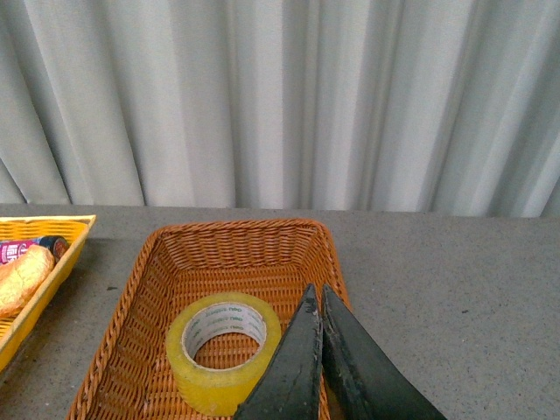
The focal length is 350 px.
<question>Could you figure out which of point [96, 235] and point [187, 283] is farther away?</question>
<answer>point [96, 235]</answer>
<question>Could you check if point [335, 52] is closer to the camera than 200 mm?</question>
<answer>nope</answer>
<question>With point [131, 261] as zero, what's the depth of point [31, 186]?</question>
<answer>112 mm</answer>
